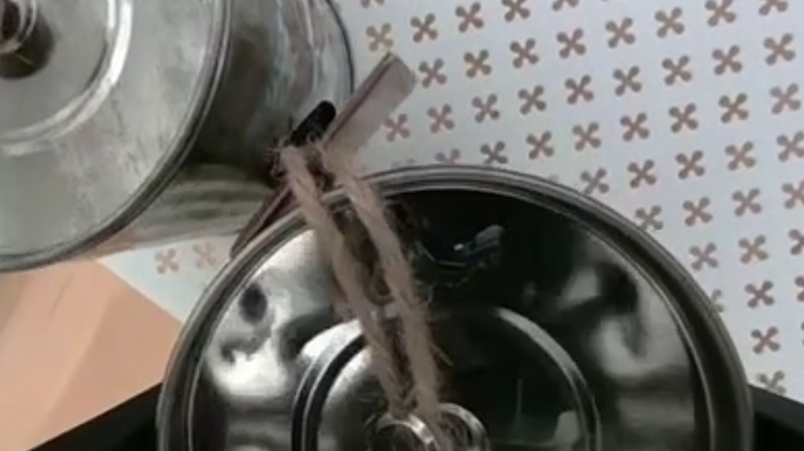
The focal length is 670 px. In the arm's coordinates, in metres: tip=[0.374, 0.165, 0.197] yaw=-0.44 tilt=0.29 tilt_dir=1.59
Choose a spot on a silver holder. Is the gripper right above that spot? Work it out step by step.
Silver holder: at (450, 414)
Spot straight below the gripper: (430, 394)
Error right in the picture ≈ 0.004 m
Error up in the picture ≈ 0.006 m (measured parallel to the ground, though from here the point appears below the landing spot)
Picture right, in the arm's axes = (cos(yaw), sin(yaw)) = (cos(-0.44), sin(-0.44)) = (0.905, -0.426)
Picture up, in the arm's axes = (-sin(yaw), cos(yaw)) = (0.426, 0.905)
Move = error right × picture right + error up × picture up = 0.004 × (0.905, -0.426) + 0.006 × (0.426, 0.905) = (0.006, 0.004) m
New position = tip + move = (0.374, 0.165) + (0.006, 0.004) = (0.380, 0.169) m
Distance to move = √(0.006² + 0.004²) = 0.007 m
Lined up (within 0.02 m)? 0.007 < 0.02, so yes
